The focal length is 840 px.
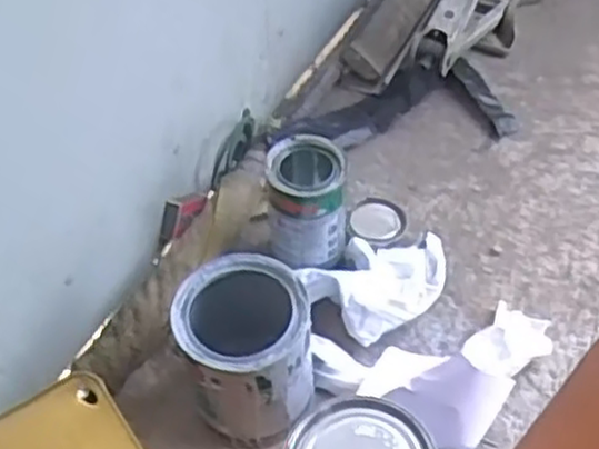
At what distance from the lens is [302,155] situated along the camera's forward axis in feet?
2.541

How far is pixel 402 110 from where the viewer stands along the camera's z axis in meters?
0.968

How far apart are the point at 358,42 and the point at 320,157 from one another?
0.862ft

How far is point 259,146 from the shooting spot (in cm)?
88.0

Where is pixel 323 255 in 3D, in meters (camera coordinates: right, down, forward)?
(0.023, 0.029, 0.787)

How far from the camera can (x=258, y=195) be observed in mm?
847

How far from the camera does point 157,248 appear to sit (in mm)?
822

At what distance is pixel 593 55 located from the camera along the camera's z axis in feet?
3.385

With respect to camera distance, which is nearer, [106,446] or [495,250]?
[106,446]

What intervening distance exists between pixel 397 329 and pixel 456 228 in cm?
14.2

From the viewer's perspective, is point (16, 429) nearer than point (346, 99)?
Yes

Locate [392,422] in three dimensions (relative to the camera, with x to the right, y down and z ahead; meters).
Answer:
(0.065, 0.137, 0.581)

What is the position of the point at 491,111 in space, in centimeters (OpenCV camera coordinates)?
(22.3, -13.1, 97.2)

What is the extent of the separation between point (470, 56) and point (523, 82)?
7.1 centimetres

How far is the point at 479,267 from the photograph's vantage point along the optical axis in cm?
83.0

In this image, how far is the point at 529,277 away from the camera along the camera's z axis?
825 mm

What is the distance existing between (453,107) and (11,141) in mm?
502

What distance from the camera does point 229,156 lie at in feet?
2.879

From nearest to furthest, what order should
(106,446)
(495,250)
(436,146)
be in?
(106,446), (495,250), (436,146)

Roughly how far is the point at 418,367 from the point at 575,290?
19.0cm

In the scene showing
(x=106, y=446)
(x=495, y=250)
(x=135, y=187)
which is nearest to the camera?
(x=106, y=446)

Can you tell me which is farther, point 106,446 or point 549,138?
point 549,138

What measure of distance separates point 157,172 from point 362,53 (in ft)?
1.073
